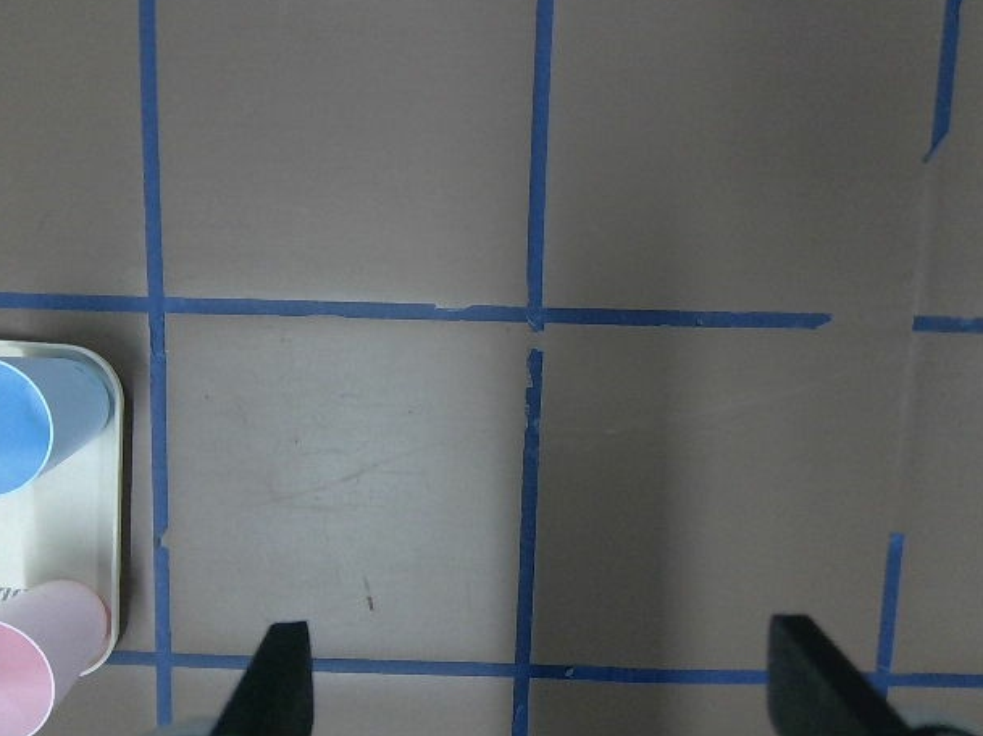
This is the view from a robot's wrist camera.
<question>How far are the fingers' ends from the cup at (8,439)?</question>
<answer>16 inches</answer>
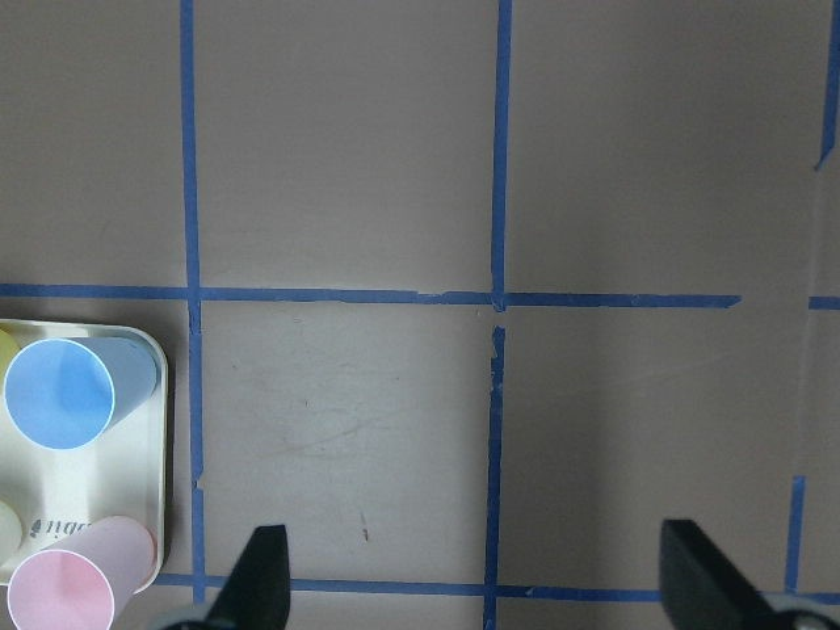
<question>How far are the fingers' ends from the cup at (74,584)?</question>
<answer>17 inches</answer>
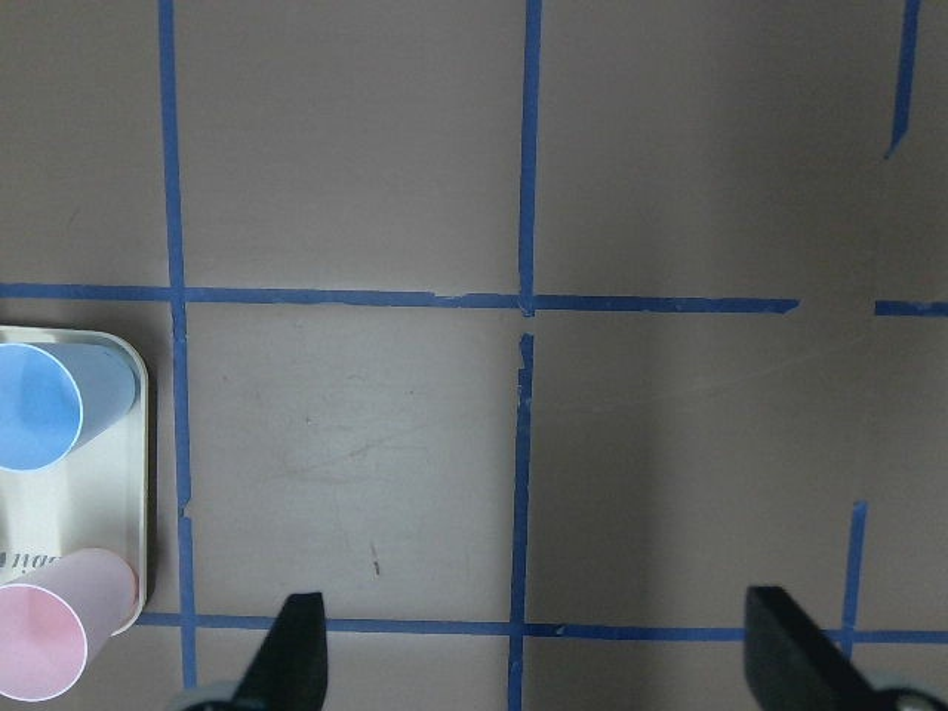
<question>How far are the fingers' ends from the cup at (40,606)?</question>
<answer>17 inches</answer>
